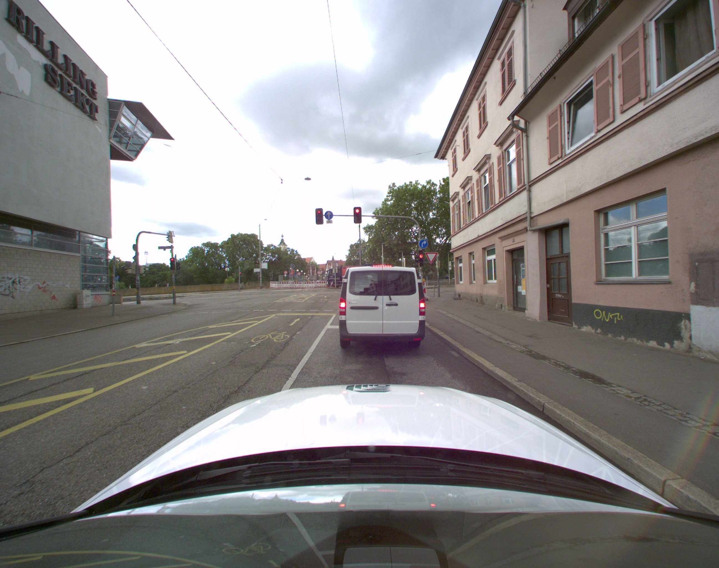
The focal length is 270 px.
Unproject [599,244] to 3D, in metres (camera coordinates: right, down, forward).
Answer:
(5.98, -0.96, 6.85)

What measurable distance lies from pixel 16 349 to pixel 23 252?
10.8 m

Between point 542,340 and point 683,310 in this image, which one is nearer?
point 683,310

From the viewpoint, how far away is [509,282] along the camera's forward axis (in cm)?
1131

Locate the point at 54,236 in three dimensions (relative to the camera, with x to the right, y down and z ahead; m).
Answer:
(-17.45, -2.54, 15.14)

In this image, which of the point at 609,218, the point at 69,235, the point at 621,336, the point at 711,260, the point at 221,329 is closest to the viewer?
the point at 711,260

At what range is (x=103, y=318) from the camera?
41.5 feet

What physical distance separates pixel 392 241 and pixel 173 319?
33.9m

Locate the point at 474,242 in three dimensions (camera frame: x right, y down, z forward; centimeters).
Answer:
(611, -217, 1498)

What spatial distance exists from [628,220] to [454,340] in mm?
4742

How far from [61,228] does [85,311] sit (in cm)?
463

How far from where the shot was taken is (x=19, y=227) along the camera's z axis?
13.6m

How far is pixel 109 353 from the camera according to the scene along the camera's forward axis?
5965 millimetres

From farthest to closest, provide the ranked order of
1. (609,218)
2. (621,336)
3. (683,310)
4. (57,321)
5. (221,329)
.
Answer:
(57,321)
(221,329)
(609,218)
(621,336)
(683,310)

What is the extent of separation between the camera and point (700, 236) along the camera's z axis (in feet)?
15.4

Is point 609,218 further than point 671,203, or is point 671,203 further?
point 609,218

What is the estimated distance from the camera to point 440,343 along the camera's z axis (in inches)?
263

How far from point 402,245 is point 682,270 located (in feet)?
123

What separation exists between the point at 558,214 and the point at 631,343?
159 inches

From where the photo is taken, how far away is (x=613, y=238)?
6.52m

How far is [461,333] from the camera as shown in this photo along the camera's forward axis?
7255mm

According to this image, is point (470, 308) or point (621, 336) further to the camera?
point (470, 308)

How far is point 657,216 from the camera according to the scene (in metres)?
5.51
